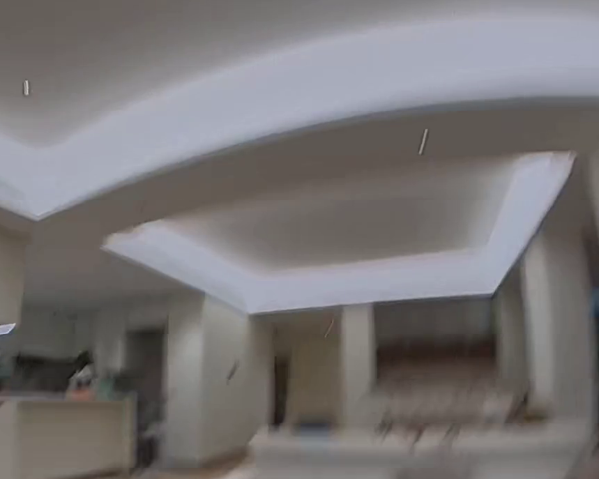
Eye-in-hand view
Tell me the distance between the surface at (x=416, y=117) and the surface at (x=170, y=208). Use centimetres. 176.3 centimetres
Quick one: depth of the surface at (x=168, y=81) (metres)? The depth is 2.135 metres.
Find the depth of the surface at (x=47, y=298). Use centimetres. Roughly 476.3 centimetres.
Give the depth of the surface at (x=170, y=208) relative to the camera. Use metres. I'd say 2.773 metres.
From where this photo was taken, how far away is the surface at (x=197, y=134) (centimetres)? The camera is 244.1 centimetres from the surface at (x=197, y=134).
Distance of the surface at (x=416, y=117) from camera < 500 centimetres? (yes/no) Yes
